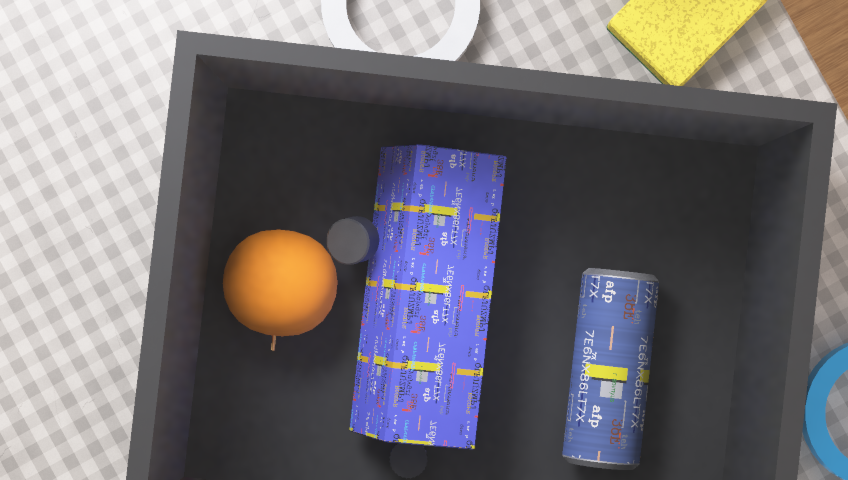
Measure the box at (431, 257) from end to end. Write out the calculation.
Actual size: about 19.6 cm
Endpoints: (411, 443), (444, 148)
Size in pixels = sqrt((444 - 411)^2 + (443 - 148)^2) = 297 px
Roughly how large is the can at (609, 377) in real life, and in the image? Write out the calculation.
Actual size: about 13.3 cm
Endpoints: (600, 467), (621, 271)
Size in pixels = sqrt((621 - 600)^2 + (467 - 271)^2) = 197 px
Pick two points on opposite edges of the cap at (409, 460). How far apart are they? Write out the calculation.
Actual size: about 2.5 cm
Endpoints: (390, 459), (426, 462)
Size in pixels = sqrt((426 - 390)^2 + (462 - 459)^2) = 36 px
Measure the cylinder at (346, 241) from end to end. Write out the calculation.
Actual size: about 3.6 cm
Endpoints: (327, 246), (378, 234)
Size in pixels = sqrt((378 - 327)^2 + (246 - 234)^2) = 52 px
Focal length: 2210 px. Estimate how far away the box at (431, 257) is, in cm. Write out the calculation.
Depth = focal length * actual size / size in pixels = 2210 * 19.6 / 297 = 145.8 cm
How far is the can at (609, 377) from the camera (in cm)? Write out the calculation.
Depth = focal length * actual size / size in pixels = 2210 * 13.3 / 197 = 149.2 cm
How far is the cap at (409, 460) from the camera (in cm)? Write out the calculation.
Depth = focal length * actual size / size in pixels = 2210 * 2.5 / 36 = 153.5 cm
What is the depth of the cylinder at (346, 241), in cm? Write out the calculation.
Depth = focal length * actual size / size in pixels = 2210 * 3.6 / 52 = 153.0 cm
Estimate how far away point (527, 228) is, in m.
1.544
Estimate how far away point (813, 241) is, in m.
1.327
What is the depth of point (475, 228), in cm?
147.0
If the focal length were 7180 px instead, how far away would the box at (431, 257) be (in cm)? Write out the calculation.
Depth = focal length * actual size / size in pixels = 7180 * 19.6 / 297 = 473.8 cm
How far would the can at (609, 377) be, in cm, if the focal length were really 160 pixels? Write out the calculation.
Depth = focal length * actual size / size in pixels = 160 * 13.3 / 197 = 10.8 cm
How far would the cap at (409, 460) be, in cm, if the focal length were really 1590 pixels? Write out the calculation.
Depth = focal length * actual size / size in pixels = 1590 * 2.5 / 36 = 110.4 cm
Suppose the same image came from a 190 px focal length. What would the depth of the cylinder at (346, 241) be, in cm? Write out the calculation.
Depth = focal length * actual size / size in pixels = 190 * 3.6 / 52 = 13.2 cm
